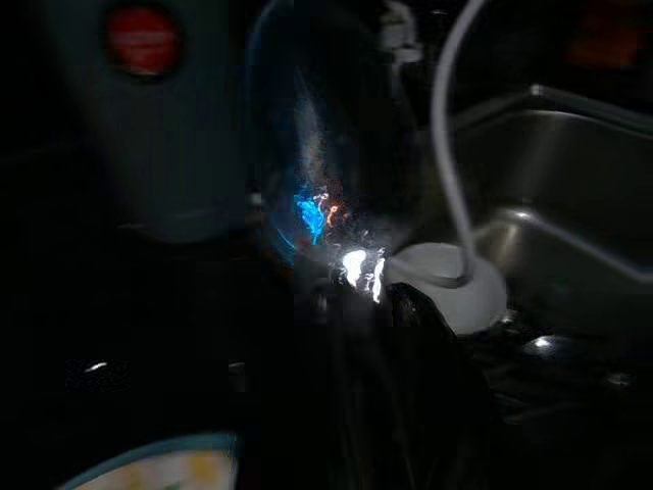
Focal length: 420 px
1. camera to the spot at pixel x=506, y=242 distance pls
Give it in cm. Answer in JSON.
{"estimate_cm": 55.7}
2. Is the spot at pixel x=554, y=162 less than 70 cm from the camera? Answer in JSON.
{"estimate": true}
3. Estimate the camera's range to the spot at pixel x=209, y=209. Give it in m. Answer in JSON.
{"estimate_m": 0.331}
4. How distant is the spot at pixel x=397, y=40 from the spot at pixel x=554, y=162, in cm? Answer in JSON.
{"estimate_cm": 27.1}
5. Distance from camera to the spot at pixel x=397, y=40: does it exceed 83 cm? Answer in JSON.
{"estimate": false}
